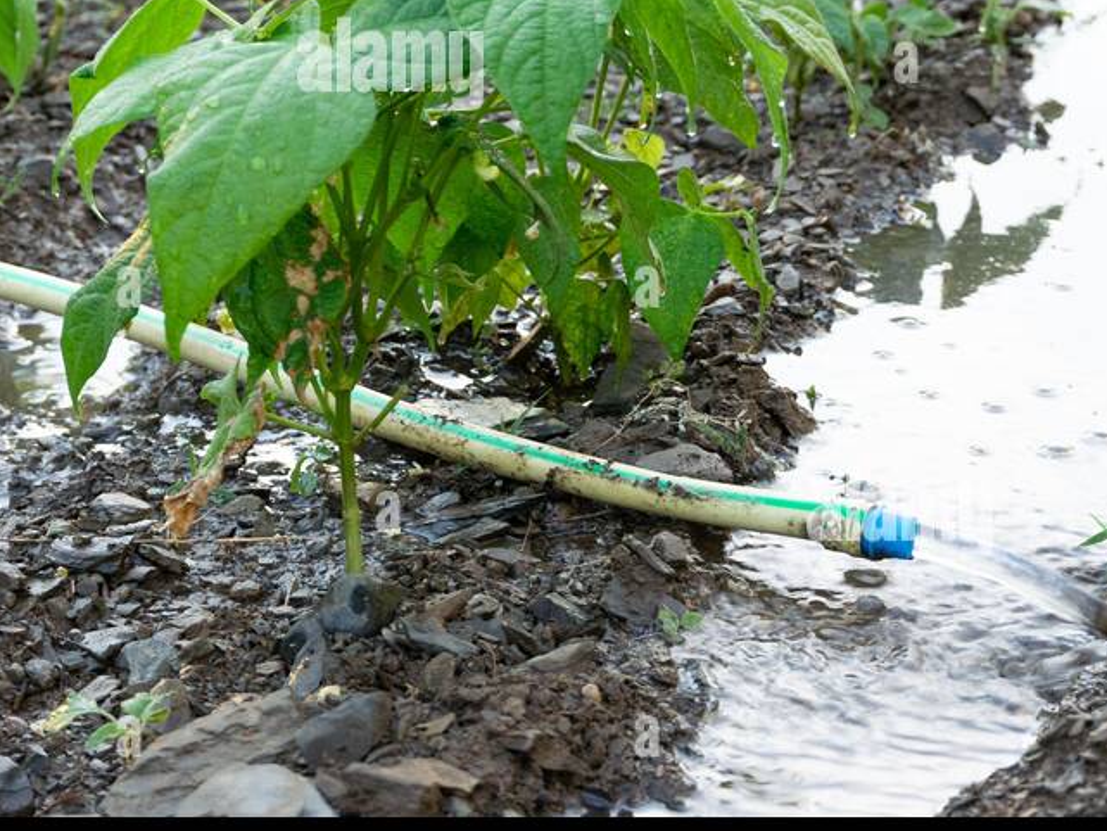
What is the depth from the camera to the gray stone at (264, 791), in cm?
195.1
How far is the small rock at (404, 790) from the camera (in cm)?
196.4
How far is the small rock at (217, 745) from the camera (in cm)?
207.0
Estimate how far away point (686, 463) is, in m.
2.56
